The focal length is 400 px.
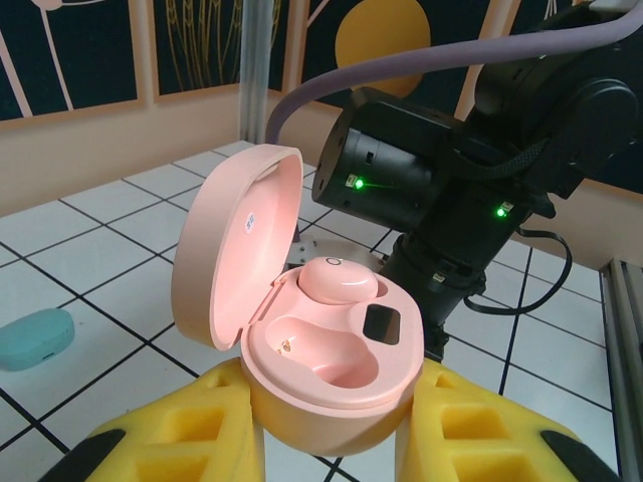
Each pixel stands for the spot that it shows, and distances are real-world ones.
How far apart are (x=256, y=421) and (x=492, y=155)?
0.18 metres

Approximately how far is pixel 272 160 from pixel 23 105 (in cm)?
54.5

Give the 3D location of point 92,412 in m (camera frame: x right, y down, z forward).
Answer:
(-0.175, 0.130, 0.304)

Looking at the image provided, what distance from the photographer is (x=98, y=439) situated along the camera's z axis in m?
0.06

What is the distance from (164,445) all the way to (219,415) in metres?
0.01

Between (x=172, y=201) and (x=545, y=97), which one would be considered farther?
(x=172, y=201)

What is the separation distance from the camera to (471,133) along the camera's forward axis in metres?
0.22

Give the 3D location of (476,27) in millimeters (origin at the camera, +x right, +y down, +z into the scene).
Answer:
(246, -337, 616)

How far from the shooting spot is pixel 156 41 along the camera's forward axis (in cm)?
61.2

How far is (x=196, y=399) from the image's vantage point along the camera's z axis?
0.07 m

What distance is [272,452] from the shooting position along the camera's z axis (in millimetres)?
298

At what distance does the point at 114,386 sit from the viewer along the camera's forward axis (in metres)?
0.33

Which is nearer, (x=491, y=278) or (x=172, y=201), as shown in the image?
(x=491, y=278)

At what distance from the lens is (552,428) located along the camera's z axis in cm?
6.4

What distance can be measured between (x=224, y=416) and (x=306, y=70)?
80.0 cm

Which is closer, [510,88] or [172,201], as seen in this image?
[510,88]

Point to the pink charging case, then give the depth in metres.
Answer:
(332,373), 0.087 metres

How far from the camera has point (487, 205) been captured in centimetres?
22.2
